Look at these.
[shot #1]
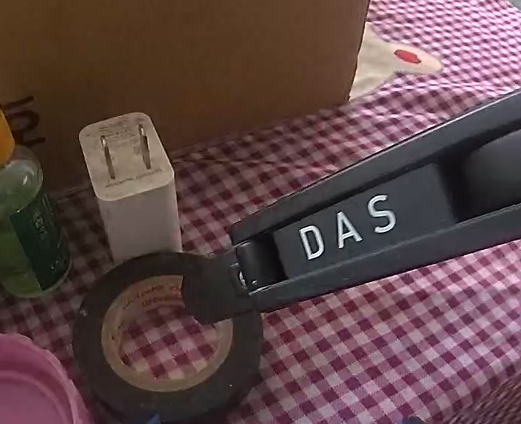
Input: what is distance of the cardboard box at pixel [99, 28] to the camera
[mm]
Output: 186
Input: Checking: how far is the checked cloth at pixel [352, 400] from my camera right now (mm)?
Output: 175
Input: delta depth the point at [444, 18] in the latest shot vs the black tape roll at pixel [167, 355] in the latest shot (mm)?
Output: 172
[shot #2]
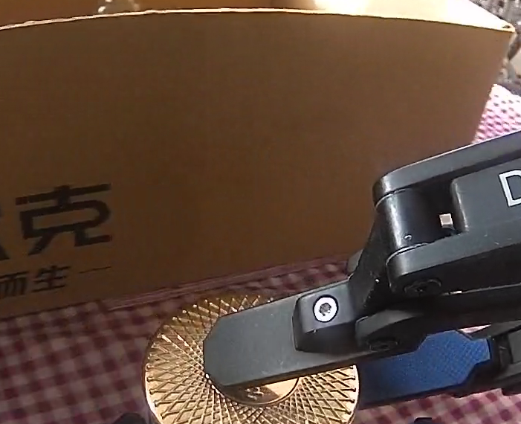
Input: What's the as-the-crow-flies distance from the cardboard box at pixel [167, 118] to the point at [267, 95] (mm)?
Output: 32
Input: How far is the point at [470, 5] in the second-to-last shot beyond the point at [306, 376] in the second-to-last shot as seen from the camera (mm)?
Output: 196
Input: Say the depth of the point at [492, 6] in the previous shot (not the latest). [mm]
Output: 380
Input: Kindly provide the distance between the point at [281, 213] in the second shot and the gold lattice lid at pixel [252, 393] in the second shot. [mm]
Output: 91
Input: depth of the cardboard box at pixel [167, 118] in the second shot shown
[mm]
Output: 162
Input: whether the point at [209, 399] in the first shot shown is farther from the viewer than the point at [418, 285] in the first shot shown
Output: No.
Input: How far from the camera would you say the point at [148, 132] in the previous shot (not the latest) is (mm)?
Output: 192
